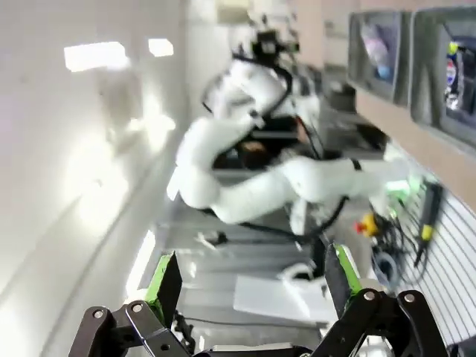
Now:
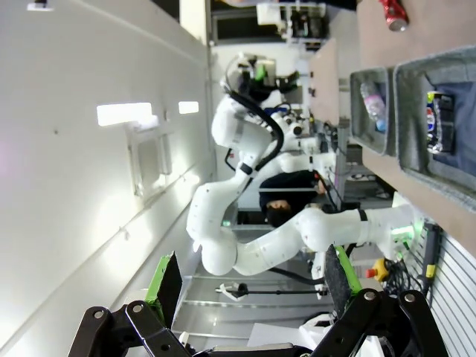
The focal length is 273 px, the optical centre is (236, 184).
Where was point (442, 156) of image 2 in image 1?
[458, 113]
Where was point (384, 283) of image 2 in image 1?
[374, 240]
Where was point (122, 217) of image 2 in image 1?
[95, 166]
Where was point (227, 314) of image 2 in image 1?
[205, 263]
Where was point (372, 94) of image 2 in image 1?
[375, 38]
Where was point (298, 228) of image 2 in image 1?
[288, 176]
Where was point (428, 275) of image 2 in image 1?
[423, 236]
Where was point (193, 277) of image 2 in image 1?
[170, 225]
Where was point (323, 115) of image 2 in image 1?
[306, 58]
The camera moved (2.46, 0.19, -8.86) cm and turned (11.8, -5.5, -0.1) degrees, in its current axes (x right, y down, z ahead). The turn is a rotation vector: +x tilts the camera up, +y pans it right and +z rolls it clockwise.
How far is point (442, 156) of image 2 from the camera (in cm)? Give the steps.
Same point in image 1: (458, 113)
Lens distortion: too large to triangulate
Depth: about 41.7 cm
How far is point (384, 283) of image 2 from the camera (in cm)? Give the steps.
Same point in image 1: (374, 240)
Lens distortion: too large to triangulate
Depth: about 94.6 cm
